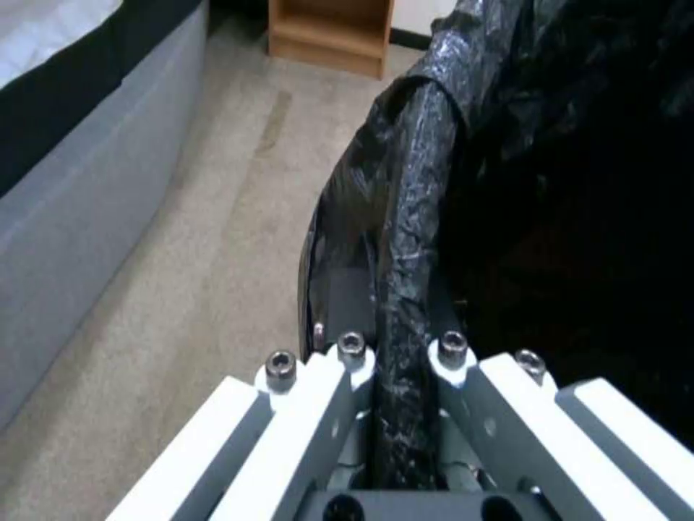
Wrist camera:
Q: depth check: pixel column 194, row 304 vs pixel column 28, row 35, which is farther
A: Pixel column 194, row 304
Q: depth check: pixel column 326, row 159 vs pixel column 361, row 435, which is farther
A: Pixel column 326, row 159
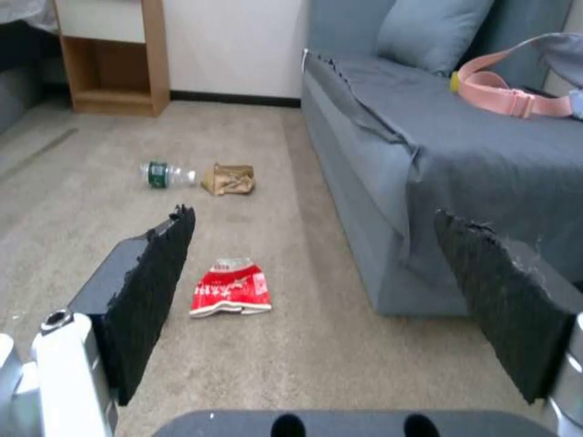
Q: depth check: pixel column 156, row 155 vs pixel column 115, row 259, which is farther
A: Pixel column 156, row 155
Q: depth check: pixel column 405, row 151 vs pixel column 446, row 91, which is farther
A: Pixel column 446, row 91
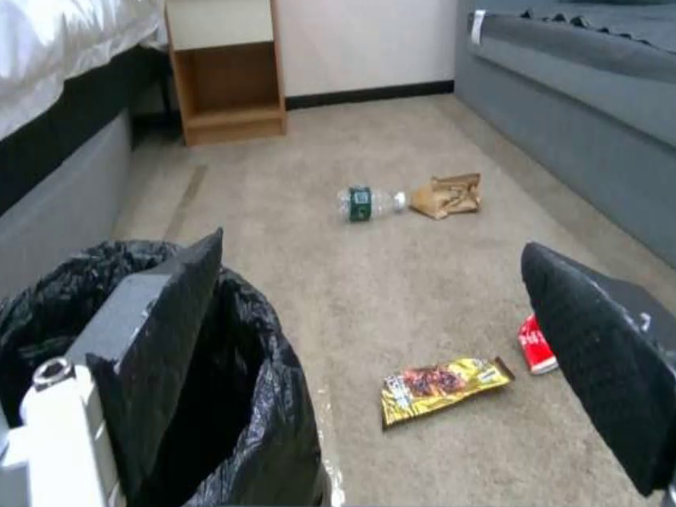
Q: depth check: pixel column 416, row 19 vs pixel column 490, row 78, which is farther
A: Pixel column 416, row 19
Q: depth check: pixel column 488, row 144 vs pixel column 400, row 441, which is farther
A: Pixel column 488, row 144
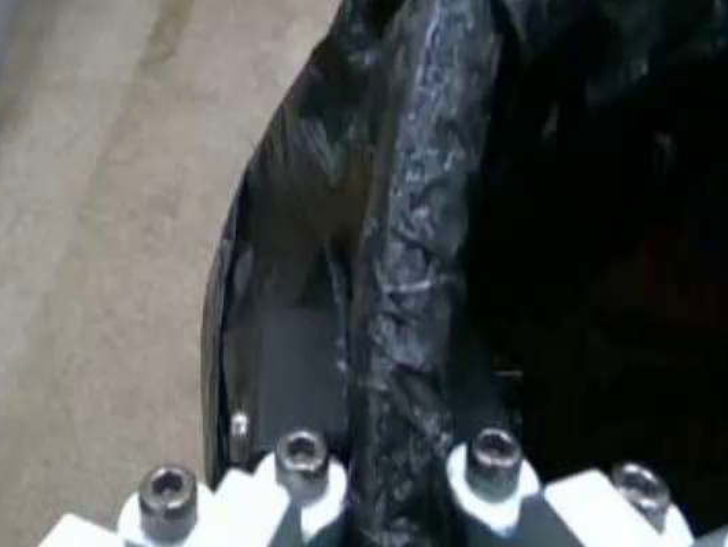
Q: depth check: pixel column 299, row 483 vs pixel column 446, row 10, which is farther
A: Pixel column 446, row 10
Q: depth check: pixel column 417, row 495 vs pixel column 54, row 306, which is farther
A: Pixel column 54, row 306
